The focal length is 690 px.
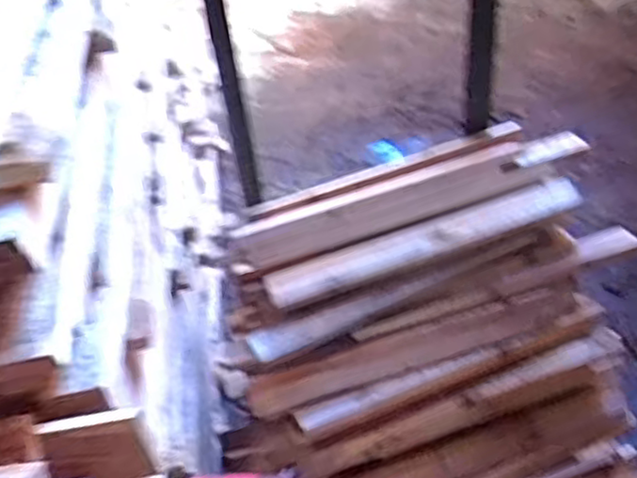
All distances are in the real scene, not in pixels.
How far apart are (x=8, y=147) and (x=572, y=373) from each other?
882 mm

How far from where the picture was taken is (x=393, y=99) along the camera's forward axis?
98.77 inches

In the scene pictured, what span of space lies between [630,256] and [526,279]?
86.1cm

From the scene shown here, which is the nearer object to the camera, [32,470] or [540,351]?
[32,470]

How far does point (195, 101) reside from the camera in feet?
5.05

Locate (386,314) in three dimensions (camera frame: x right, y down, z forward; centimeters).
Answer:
(10.2, 11.3, 102.2)

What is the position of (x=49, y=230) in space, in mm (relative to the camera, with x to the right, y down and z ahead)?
(-205, -7, 548)

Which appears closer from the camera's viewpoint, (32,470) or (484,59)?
(32,470)

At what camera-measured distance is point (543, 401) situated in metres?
1.07

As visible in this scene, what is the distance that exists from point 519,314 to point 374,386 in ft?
0.82

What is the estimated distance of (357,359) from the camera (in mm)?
1023

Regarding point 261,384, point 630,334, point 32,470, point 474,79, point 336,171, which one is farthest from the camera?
point 336,171

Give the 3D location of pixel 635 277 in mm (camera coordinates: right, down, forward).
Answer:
(829, 100, 1735)

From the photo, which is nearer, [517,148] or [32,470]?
[32,470]

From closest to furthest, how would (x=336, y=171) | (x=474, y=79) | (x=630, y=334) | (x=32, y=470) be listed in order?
(x=32, y=470) → (x=474, y=79) → (x=630, y=334) → (x=336, y=171)

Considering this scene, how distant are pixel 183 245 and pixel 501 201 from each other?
543 mm

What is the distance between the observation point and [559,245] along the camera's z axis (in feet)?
3.45

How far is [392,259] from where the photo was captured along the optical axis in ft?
3.33

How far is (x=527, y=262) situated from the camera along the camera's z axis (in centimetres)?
104.9

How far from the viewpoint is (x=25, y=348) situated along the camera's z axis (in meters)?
0.51

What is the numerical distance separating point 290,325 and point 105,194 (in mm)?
380

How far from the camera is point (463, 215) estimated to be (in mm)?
1044

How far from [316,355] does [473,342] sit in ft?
0.79
